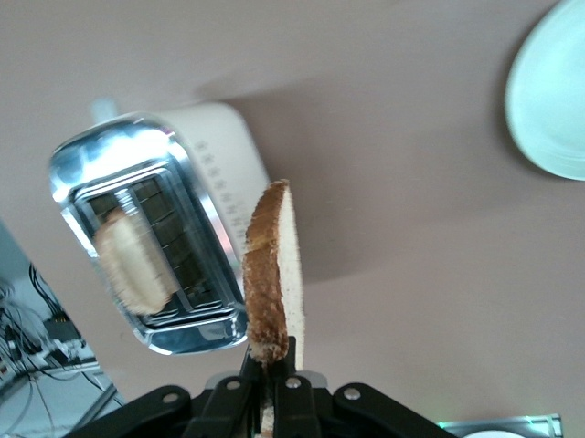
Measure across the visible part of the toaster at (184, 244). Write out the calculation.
Physical span ≈ 24.4 cm
Opposite edges: (129, 114), (228, 347)
Apparent span = √((228 − 129)² + (347 − 114)²) = 253 px
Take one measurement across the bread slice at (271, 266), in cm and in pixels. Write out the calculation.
Physical span ≈ 7.5 cm
Opposite edges: (267, 189), (277, 359)
Apparent span = √((277 − 267)² + (359 − 189)²) = 170 px
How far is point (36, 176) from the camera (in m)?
0.55
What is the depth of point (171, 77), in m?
0.45
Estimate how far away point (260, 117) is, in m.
0.45
